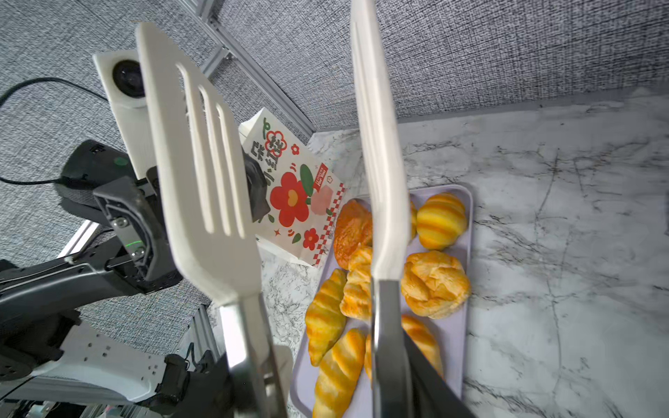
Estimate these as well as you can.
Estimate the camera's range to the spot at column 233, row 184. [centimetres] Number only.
9.1

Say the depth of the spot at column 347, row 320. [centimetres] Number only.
41.5

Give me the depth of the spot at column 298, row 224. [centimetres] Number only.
50.0

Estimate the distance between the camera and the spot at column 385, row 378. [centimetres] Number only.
6.1

